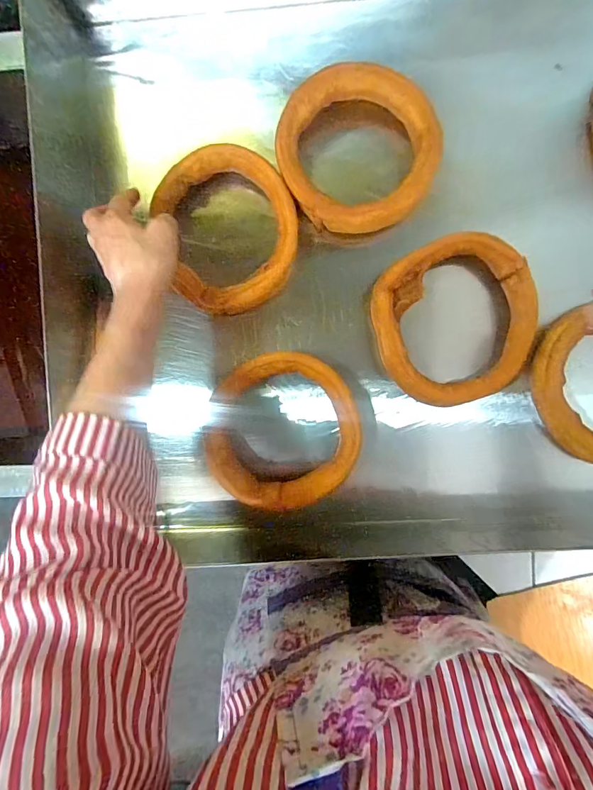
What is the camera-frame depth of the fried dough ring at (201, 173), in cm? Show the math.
Edge pixels: (225, 143), (225, 316)
Real span across the line of sight ≈ 19.0 cm
Apparent span = 316 − 143 = 173 px
Focal length ≈ 400 px
Distance from the camera = focal length × real span ÷ apparent span = 400 × 19.0 ÷ 173 = 43.9 cm
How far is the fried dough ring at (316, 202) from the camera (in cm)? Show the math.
Edge pixels: (358, 63), (358, 236)
Real span across the line of sight ≈ 18.7 cm
Apparent span = 236 − 63 = 173 px
Distance from the camera = focal length × real span ÷ apparent span = 400 × 18.7 ÷ 173 = 43.2 cm
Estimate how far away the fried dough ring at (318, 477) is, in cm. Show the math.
Edge pixels: (283, 351), (283, 511)
Real span across the line of sight ≈ 17.8 cm
Apparent span = 511 − 351 = 160 px
Distance from the camera = focal length × real span ÷ apparent span = 400 × 17.8 ÷ 160 = 44.5 cm
